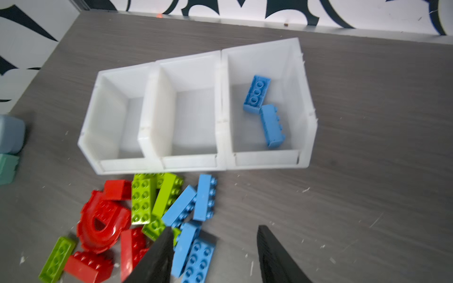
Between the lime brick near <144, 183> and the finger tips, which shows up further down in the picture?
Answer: the finger tips
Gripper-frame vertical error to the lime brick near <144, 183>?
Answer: 3.3 inches down
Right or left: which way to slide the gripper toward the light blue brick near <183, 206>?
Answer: left
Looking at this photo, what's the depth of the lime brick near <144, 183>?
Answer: 10.1 inches
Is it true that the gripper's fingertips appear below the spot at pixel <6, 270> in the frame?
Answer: nope
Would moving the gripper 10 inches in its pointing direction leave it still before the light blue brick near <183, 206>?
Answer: nope
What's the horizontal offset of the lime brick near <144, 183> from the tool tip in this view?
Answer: 4.5 inches to the left
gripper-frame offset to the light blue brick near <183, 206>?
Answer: 2.0 inches to the left, 4.2 inches down, 4.6 inches forward
